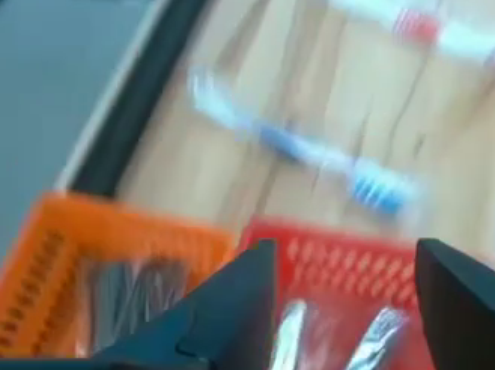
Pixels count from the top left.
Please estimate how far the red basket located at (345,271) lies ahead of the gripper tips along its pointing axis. Ignoring sideways offset, the red basket located at (345,271) is ahead of the fingertips along the approach axis by 0.116 m.
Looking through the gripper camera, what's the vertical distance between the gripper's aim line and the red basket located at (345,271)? In the gripper's frame, the red basket located at (345,271) sits relative to its pointing line, up or down, at 0.073 m down.
